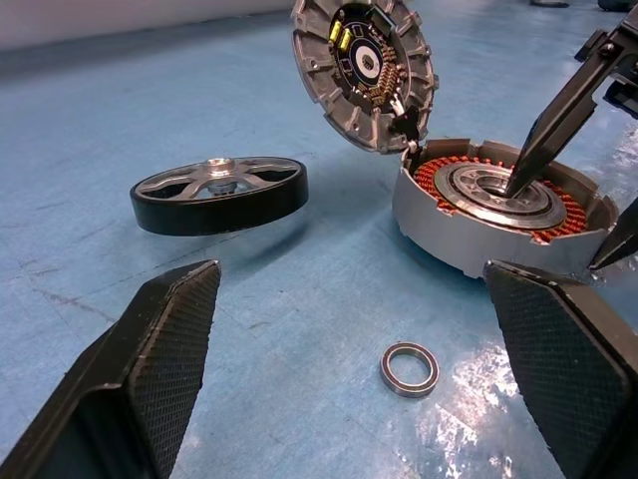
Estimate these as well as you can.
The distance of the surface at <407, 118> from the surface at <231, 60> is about 30.3 centimeters.
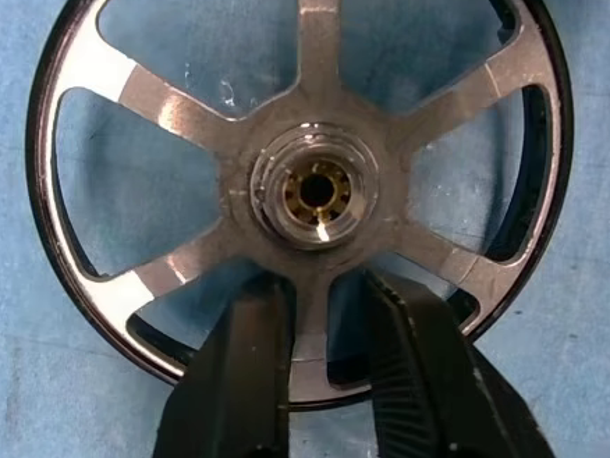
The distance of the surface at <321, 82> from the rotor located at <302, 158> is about 1.2 centimeters.
